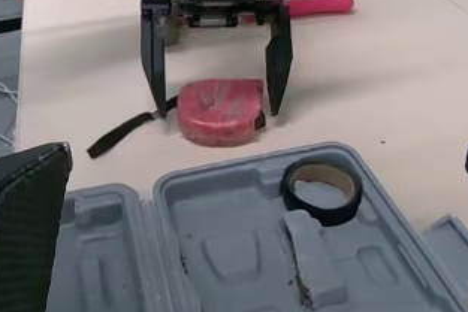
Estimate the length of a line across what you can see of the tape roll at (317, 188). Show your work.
Real size ≈ 4.2 cm
Opposite edges: (286, 174), (357, 206)
Apparent size = sqrt((357 - 286)^2 + (206 - 174)^2) = 78 px
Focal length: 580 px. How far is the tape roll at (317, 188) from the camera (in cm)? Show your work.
Distance = focal length * real size / apparent size = 580 * 4.2 / 78 = 31.2 cm
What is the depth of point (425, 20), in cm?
48.7
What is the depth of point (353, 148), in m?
0.328
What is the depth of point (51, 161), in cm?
9.3
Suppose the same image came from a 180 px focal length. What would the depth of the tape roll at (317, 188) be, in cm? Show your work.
Distance = focal length * real size / apparent size = 180 * 4.2 / 78 = 9.7 cm
